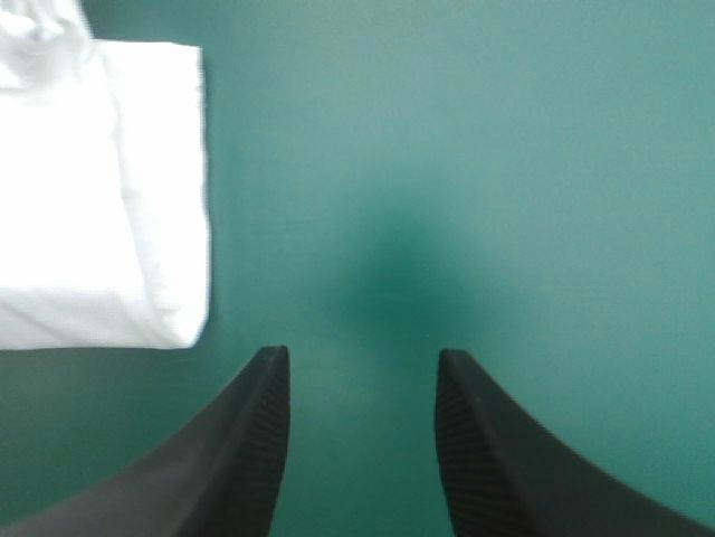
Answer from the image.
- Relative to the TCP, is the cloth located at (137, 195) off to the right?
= no
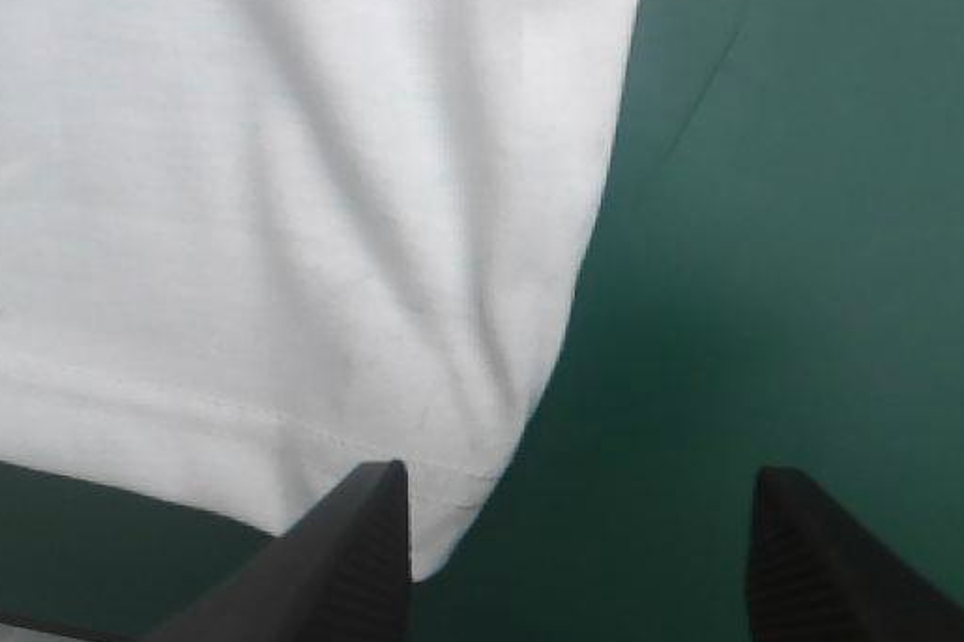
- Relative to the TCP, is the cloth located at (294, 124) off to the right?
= no
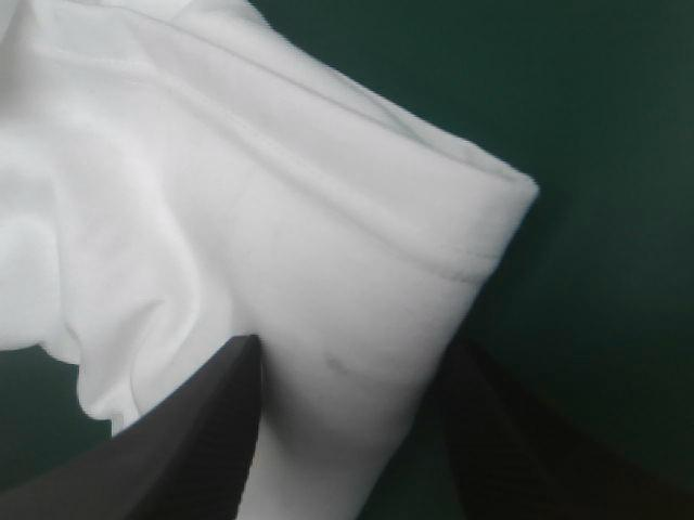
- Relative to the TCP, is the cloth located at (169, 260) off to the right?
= no
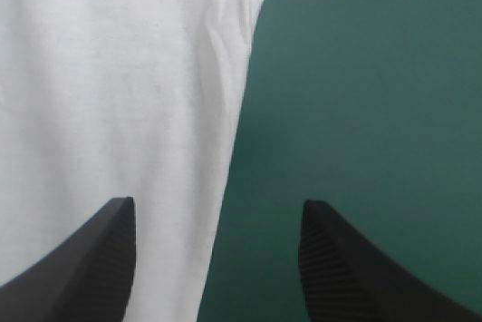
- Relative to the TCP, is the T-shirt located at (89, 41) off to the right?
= no
